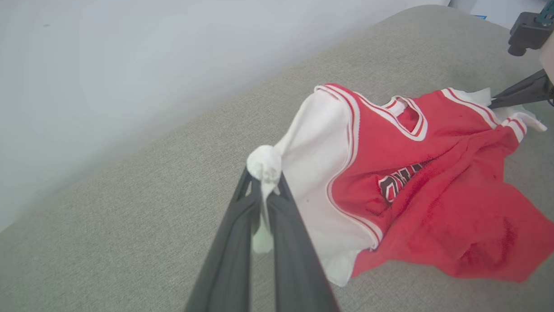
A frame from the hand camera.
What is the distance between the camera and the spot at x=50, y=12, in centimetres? 28.0 centimetres.
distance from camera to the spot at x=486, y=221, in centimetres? 19.9 centimetres.
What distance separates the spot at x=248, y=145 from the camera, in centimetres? 32.0 centimetres.
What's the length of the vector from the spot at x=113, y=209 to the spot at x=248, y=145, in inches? 8.0 inches.
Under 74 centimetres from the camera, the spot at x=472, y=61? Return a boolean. True
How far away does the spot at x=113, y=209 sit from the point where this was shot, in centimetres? 29.1 centimetres.
